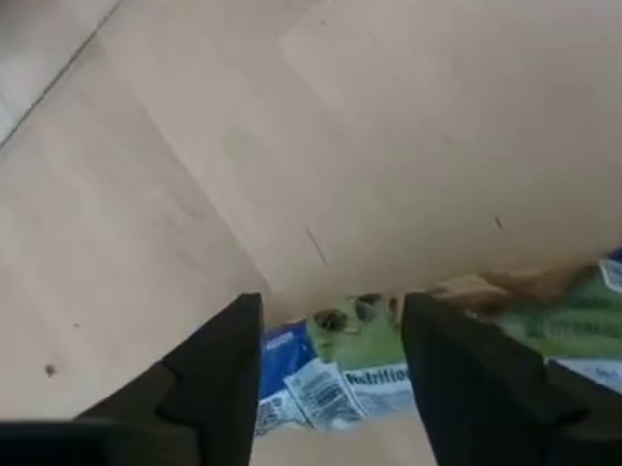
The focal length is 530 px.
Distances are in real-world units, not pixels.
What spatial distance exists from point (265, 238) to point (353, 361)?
51 millimetres

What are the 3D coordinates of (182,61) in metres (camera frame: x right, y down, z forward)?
(-0.039, -0.052, 0.158)

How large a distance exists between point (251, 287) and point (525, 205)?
0.273 ft

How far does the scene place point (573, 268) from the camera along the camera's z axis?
0.432 feet

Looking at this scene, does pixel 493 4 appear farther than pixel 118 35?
No

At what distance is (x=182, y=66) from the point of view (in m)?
0.158

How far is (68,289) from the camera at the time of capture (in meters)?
0.197

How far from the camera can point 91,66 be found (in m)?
0.170

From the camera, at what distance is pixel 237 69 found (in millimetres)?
152

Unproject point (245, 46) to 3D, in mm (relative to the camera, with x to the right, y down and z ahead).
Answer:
(-19, -53, 150)

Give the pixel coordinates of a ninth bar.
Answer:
(576, 327)

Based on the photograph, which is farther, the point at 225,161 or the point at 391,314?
the point at 225,161

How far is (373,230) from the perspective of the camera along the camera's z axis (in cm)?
15.0

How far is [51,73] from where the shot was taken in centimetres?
17.6

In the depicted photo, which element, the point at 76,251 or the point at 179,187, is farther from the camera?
the point at 76,251

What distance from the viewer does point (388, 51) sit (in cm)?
13.7

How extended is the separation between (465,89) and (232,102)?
66 millimetres

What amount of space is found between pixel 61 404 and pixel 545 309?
18.8cm
